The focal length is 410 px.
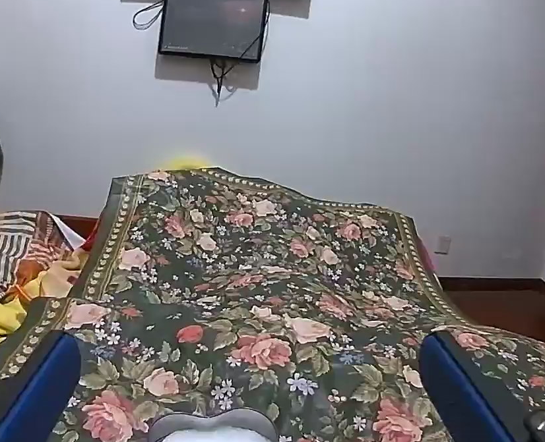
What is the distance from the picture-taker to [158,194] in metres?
0.823

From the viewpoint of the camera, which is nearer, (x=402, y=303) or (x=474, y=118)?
(x=402, y=303)

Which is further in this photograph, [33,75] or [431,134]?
[431,134]

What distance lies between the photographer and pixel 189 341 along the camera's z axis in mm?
404

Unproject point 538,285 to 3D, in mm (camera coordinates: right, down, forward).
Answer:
(1652, 398, 2102)

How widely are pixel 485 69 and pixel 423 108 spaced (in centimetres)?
41.4

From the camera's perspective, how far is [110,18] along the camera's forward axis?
1.404 m

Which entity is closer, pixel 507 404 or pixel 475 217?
pixel 507 404

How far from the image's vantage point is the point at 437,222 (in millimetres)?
1899

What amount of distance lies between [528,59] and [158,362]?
2168mm

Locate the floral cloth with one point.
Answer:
(249, 296)

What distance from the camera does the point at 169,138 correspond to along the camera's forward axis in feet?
5.270

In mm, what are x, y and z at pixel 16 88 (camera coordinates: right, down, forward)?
(-1089, -573, 1421)

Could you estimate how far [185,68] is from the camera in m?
1.520

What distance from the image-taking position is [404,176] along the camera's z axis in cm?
179.5

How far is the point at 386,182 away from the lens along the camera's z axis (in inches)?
70.62

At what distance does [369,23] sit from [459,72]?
0.497 metres

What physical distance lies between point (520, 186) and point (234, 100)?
156.2 cm
